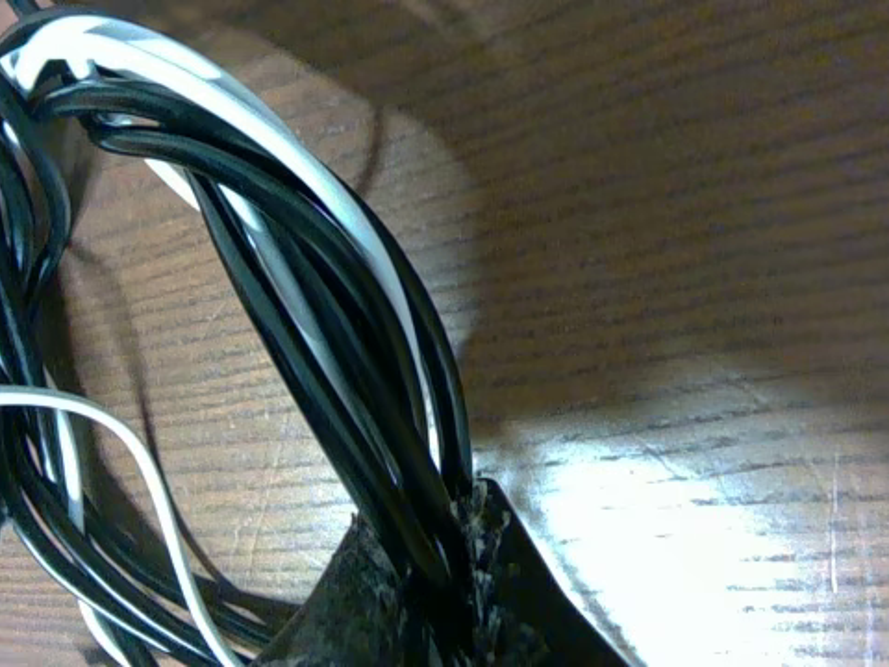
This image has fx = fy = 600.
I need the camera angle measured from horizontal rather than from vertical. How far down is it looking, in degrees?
69
